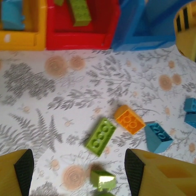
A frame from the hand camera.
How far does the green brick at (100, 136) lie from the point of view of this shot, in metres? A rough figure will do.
Around 0.29 m
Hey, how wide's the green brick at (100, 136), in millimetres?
Around 36 mm
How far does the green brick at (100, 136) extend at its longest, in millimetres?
Around 65 mm
